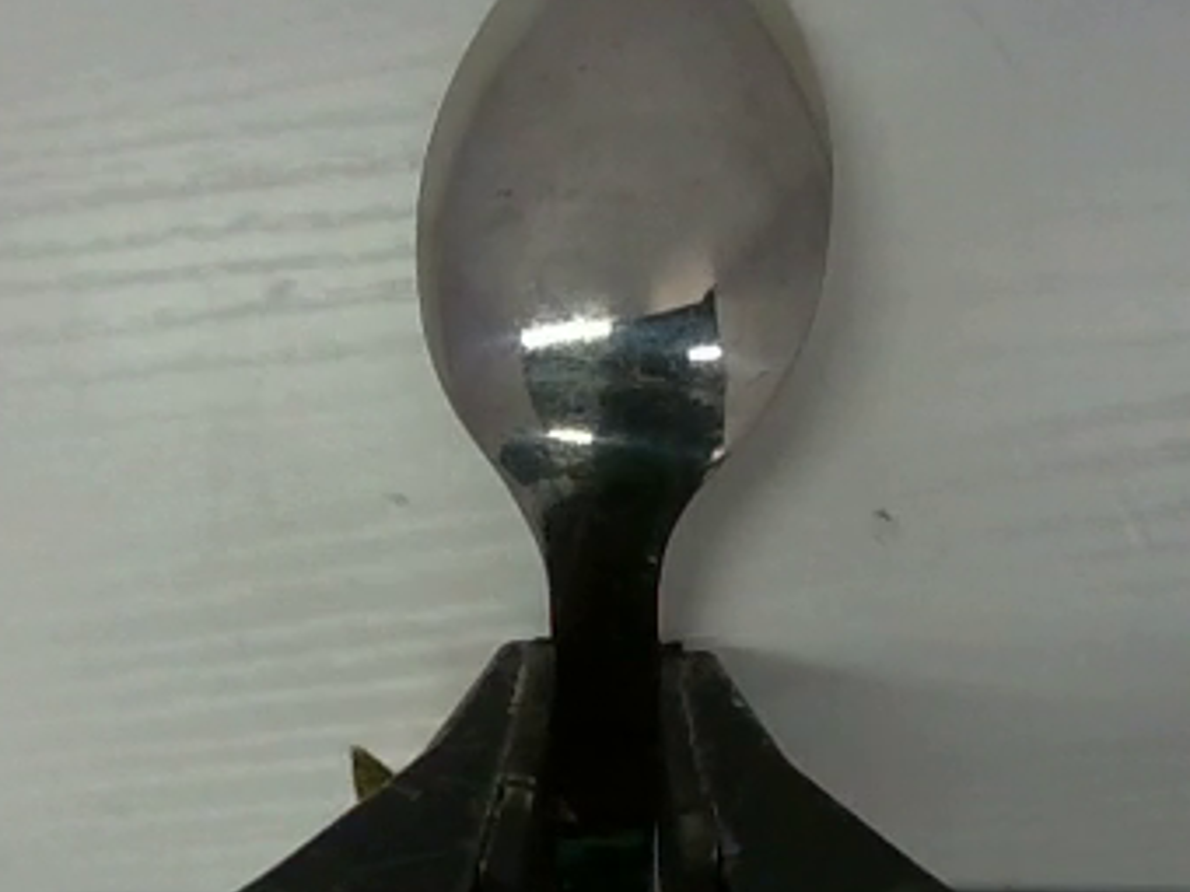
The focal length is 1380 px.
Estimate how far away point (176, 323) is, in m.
0.158
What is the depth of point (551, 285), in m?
0.137
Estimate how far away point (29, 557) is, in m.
0.164
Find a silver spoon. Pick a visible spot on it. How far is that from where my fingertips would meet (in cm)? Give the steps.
Where the fingertips would meet: at (607, 681), depth ≈ 14.9 cm
Silver spoon: at (624, 211), depth ≈ 13.6 cm
Forward = object depth - fingertip depth = 13.6 - 14.9 = -1.3 cm
Right of the fingertips ≈ 0.2 cm
Down from the fingertips ≈ -4.8 cm
Straight-line distance = √(forward² + right² + down²) = √((-1.3)² + 0.2² + (-4.8)²) = 5.0 cm
